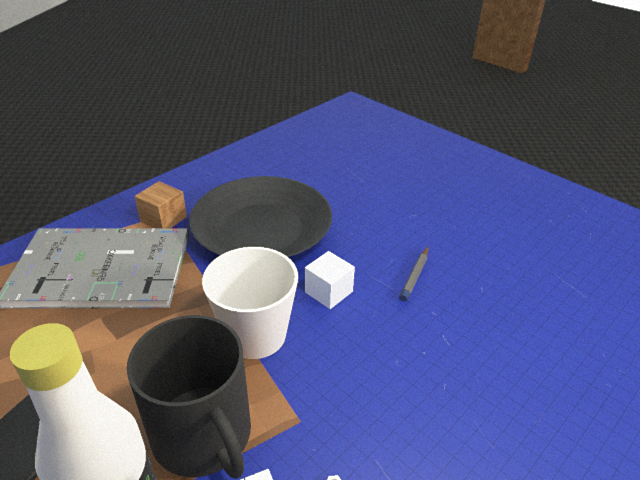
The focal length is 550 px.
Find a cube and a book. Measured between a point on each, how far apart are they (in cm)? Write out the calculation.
Cube: pixel (161, 206), depth ≈ 69.6 cm
Book: pixel (97, 269), depth ≈ 64.4 cm
Gap in the image plane ≈ 9.7 cm
Depth gap = 69.6 - 64.4 = 5.2 cm
Total distance = √(gap in the image plane² + depth gap²) = √(9.7² + 5.2²) = 11.0 cm
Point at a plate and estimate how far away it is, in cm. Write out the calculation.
Pixel: (261, 216)
Edge pixels: (191, 213), (331, 217)
Size in pixels = √((331 - 191)² + (217 - 213)²) = 140 px
Physical size ≈ 18.1 cm
Distance = focal length × physical size / size in pixels = 550 × 18.1 / 140 = 71.1 cm
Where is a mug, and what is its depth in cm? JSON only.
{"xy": [186, 375], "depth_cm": 51.2}
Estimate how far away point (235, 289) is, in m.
0.58
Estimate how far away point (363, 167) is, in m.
0.85
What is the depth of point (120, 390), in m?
0.53
